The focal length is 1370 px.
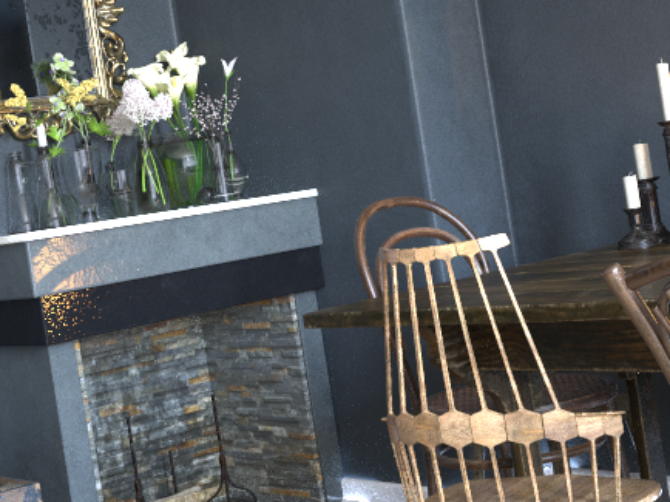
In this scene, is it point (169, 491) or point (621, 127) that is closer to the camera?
point (621, 127)

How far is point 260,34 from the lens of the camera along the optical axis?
4.26 metres

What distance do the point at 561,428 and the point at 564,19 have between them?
1781 millimetres

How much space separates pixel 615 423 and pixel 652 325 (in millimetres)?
470

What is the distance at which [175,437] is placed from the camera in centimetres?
446

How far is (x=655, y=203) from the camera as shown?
3.25 meters

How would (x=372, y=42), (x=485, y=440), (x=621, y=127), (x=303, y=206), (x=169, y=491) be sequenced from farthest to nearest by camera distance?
(x=169, y=491)
(x=303, y=206)
(x=372, y=42)
(x=621, y=127)
(x=485, y=440)

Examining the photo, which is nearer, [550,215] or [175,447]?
[550,215]

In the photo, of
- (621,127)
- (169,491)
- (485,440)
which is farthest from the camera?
(169,491)

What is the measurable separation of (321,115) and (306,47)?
21cm

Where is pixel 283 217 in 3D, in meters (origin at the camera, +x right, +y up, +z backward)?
(-0.16, 0.10, -4.09)

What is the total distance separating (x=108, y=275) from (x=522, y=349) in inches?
56.3

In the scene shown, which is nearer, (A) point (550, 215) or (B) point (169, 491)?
(A) point (550, 215)

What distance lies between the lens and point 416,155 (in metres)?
3.81

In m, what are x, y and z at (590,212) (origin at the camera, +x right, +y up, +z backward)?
(0.69, 0.11, -3.76)

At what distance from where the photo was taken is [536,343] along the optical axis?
8.59 ft

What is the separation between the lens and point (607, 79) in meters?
3.65

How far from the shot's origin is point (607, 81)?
12.0 feet

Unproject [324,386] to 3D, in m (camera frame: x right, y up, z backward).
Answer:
(-0.03, -0.41, -4.21)

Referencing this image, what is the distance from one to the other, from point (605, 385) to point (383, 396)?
112cm

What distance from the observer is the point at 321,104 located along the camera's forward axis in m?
4.08

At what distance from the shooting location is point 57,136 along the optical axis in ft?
13.9

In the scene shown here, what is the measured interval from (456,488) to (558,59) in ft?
5.16
